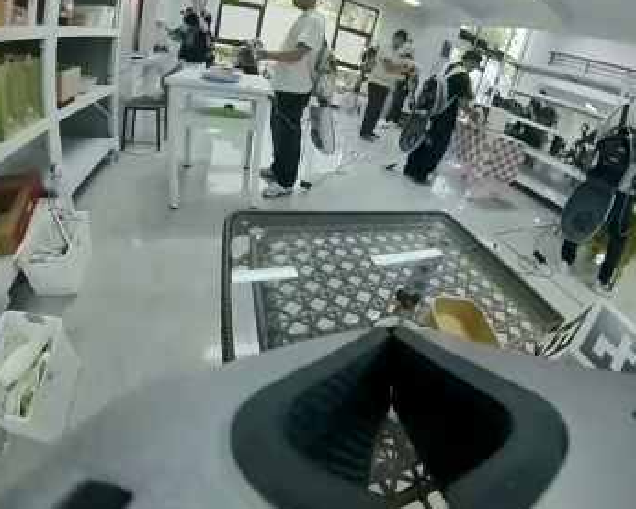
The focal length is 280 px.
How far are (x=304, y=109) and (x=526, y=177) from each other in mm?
3355

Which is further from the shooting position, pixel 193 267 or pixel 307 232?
pixel 193 267

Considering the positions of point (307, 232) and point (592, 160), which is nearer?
point (307, 232)

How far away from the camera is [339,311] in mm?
456

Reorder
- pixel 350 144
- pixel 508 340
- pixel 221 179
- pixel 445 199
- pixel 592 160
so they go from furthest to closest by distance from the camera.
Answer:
pixel 350 144, pixel 445 199, pixel 221 179, pixel 592 160, pixel 508 340

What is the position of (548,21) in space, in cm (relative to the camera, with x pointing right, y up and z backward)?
(329.2, 337.4, -219.8)

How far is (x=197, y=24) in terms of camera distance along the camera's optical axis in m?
2.537

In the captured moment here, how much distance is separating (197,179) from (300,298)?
6.402ft

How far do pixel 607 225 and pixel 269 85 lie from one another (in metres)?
2.491

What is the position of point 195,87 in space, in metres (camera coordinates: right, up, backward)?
(-0.691, 0.840, -1.289)

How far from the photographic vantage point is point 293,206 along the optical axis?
198.1 centimetres

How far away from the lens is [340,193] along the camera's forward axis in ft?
7.375

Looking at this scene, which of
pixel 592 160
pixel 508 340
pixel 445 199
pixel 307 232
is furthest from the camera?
pixel 445 199

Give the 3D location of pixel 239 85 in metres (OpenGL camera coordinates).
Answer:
(-0.480, 0.916, -1.382)

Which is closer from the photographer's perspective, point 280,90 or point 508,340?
point 508,340

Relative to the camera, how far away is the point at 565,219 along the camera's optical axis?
1.461 metres

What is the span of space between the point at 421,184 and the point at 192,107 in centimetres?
223.4

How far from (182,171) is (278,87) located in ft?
3.477

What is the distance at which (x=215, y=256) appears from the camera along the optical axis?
4.831 feet

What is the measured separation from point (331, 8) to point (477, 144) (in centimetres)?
424.4

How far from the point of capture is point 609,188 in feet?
3.590

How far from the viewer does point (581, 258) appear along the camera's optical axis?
1.691 m

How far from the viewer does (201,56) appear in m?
2.828
